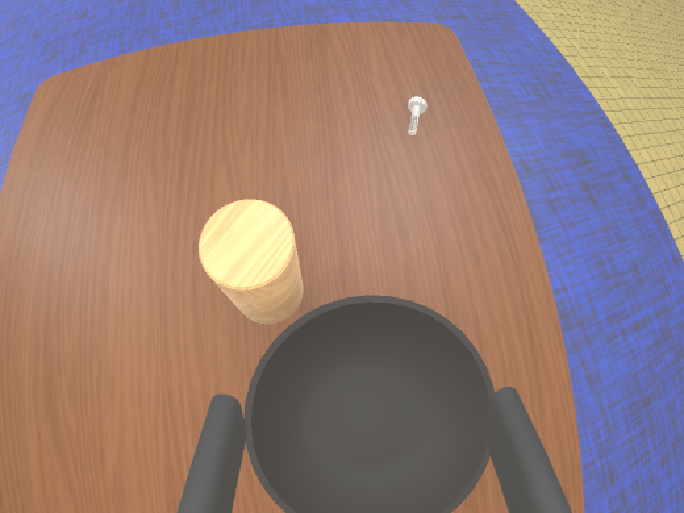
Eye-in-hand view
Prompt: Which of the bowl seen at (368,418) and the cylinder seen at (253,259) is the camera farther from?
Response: The more distant is the bowl.

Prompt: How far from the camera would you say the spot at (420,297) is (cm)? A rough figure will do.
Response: The spot at (420,297) sits about 19 cm away.

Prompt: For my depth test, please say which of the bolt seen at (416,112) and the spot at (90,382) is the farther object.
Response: It would be the bolt seen at (416,112).

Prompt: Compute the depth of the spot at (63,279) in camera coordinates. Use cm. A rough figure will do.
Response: Approximately 19 cm.

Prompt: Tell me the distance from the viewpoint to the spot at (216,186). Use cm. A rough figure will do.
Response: Maybe 21 cm.

